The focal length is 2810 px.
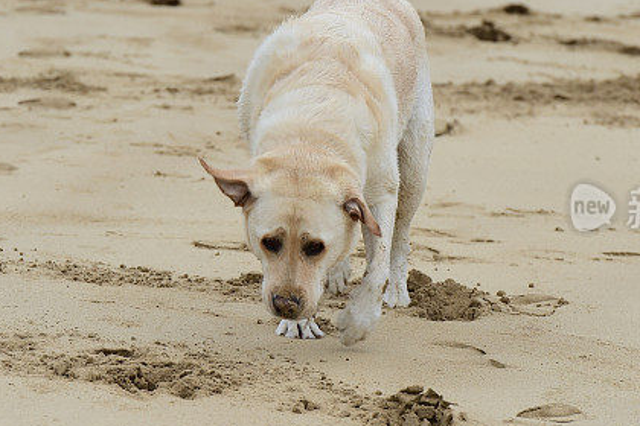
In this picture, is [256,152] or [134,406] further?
[256,152]

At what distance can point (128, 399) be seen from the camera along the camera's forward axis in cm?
881

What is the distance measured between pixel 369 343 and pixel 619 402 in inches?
47.3

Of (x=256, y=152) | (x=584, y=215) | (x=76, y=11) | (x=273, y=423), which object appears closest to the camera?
(x=273, y=423)

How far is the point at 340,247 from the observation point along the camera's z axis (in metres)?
9.80

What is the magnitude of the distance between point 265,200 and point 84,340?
83 cm

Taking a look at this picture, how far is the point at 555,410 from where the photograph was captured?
930cm

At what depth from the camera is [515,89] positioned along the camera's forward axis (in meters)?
16.3

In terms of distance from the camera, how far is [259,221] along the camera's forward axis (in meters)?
9.55

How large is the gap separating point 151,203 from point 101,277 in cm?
175

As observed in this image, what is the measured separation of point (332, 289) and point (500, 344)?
1.21 meters

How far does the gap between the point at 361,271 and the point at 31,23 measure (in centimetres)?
580

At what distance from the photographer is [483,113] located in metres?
15.6

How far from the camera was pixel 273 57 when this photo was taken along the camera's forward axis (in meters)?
11.0

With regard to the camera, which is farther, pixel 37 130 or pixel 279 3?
pixel 279 3

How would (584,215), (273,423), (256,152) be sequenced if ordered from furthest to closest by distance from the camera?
(584,215) → (256,152) → (273,423)

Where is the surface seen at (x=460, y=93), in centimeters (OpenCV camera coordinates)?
(81, -68, 1610)

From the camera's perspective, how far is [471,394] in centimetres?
942

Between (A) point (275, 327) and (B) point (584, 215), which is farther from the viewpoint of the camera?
(B) point (584, 215)

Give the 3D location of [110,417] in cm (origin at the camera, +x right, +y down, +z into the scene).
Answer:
(-63, 62, 848)

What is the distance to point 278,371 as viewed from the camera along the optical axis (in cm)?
956

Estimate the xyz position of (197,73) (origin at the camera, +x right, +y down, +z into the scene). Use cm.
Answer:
(-70, -80, 1610)

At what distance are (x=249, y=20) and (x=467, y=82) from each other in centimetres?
216
